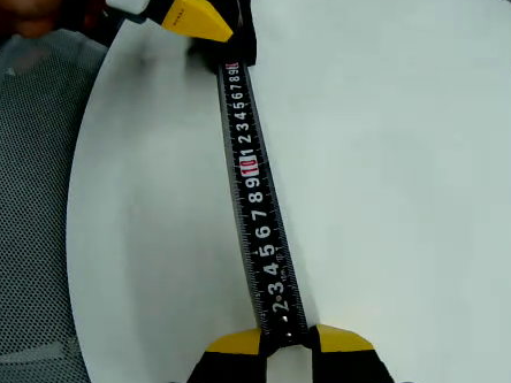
[request] Give me the width of the blade at pixel <257, 216>, please. (Unit: millimeters) Tell me briefly.
[reply] Close to 23 mm.
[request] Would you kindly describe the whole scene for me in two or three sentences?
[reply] A black measuring tape with white numbers, and some tens marked in red, is stretched out over a white surface with a curved edge. Black and yellow gripper fingers are at its near end, and a black and yellow device is at its far end. Grey mesh material can be seen on the left.
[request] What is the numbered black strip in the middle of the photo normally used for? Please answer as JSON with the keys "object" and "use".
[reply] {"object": "measuring tape", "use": "measuring lengths"}
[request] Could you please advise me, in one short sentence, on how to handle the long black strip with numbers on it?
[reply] Keep it flat and guide it slowly, avoiding sharp bends and its thin edges.
